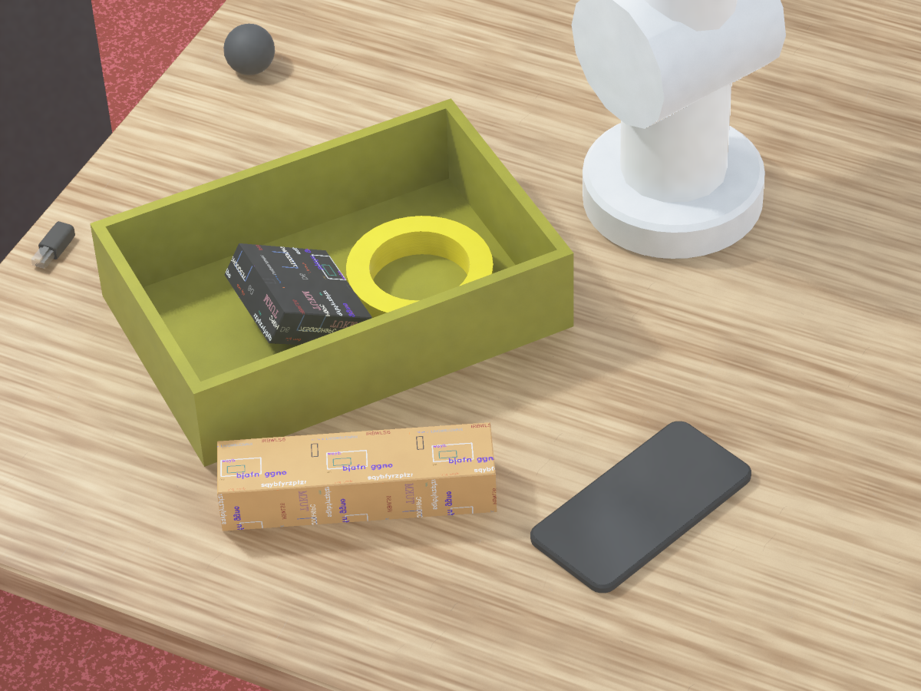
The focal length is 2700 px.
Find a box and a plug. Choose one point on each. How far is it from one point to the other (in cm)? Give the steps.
Box: pixel (356, 476), depth ≈ 186.2 cm
Plug: pixel (53, 244), depth ≈ 207.9 cm
Offset across the image ≈ 29.5 cm
Depth offset = 207.9 − 186.2 = 21.7 cm
Straight-line distance = √(offset across the image² + depth offset²) = √(29.5² + 21.7²) = 36.6 cm
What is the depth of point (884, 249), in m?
2.065
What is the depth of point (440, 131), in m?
2.097
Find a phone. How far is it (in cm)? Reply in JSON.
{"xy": [640, 506], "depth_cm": 187.7}
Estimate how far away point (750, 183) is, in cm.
207.2
